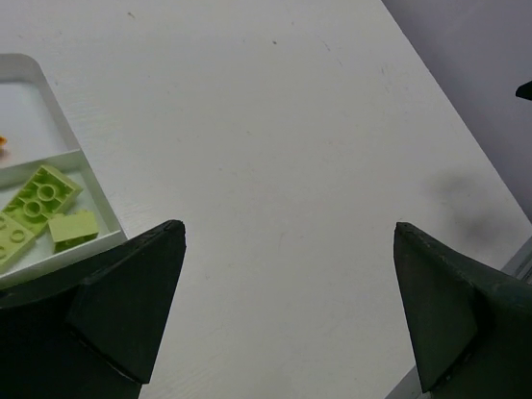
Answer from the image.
The range from the camera to the shallow white divided plastic tray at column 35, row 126 is 0.339 meters.
The left/right gap between the gripper fingers and the shallow white divided plastic tray measures 0.237 meters to the left.
The lego at column 50, row 192 lies ahead of the gripper tips, along the gripper axis, by 0.106 meters.
To line up with the lego at column 50, row 192, the gripper must shift left.
